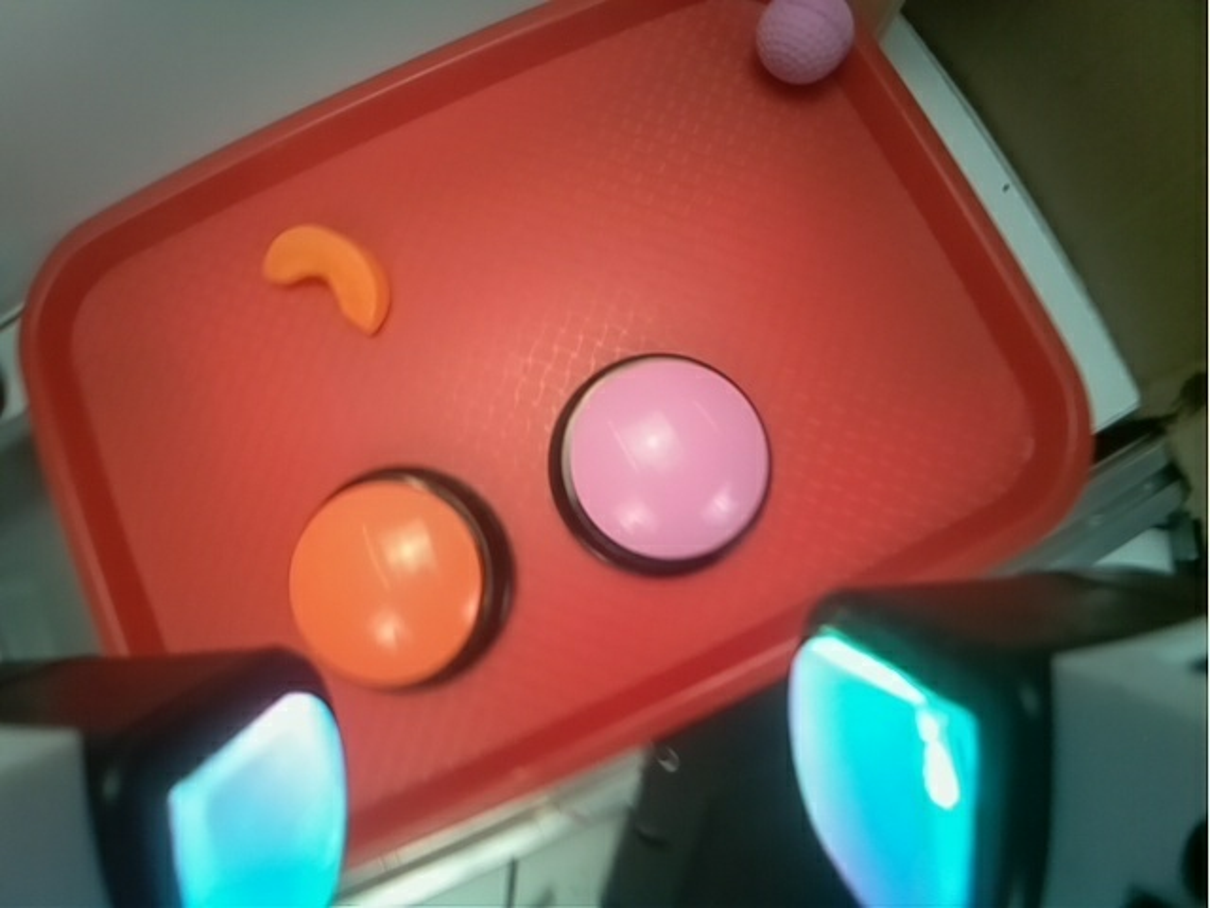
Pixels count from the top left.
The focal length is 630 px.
<question>If the image centre were the origin and the x-axis pointed left, would the orange button at 388,558's x value be negative or positive?</question>
<answer>positive</answer>
<question>If the photo were rotated 90 degrees clockwise, which would be further left: the toy orange segment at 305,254 or the orange button at 388,558?</question>
<answer>the orange button</answer>
